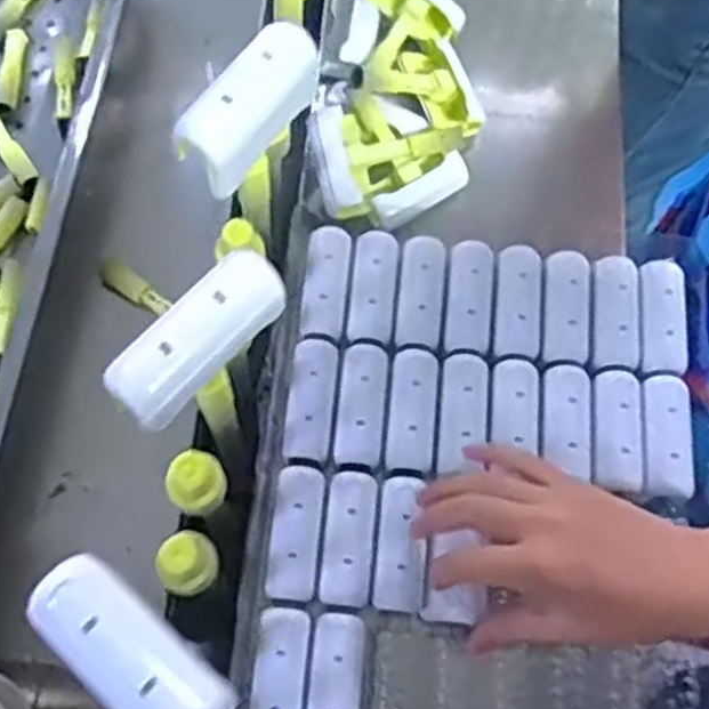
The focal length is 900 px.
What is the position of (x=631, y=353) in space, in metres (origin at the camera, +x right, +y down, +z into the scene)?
(0.180, -0.002, 0.586)

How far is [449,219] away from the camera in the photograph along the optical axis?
65.2 cm

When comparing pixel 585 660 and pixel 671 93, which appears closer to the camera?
pixel 585 660

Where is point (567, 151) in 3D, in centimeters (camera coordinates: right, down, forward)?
(16.0, -15.3, 66.3)

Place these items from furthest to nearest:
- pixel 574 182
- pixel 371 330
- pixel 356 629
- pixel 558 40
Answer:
pixel 558 40
pixel 574 182
pixel 371 330
pixel 356 629

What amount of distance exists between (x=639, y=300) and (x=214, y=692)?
0.395 meters

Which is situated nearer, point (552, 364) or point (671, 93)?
point (552, 364)

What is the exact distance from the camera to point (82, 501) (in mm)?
580

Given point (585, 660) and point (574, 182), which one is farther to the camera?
point (574, 182)

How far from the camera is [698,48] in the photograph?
833mm

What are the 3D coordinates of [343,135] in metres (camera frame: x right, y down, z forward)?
(-0.008, -0.152, 0.610)

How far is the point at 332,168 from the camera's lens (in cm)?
60.9

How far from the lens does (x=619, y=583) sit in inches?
17.60

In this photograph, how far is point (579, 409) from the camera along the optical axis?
57.1 centimetres

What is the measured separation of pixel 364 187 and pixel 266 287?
300mm

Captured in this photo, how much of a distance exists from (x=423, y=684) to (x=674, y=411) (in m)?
0.226

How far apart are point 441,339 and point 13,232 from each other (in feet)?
1.014

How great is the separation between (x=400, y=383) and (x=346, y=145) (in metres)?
0.181

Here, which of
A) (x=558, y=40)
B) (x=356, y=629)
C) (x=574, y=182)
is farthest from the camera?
(x=558, y=40)

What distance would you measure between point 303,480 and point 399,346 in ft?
0.350

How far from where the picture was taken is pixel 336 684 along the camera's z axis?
0.511 meters

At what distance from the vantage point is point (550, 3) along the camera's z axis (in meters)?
0.748

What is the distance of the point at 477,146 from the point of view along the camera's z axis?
66.7 cm
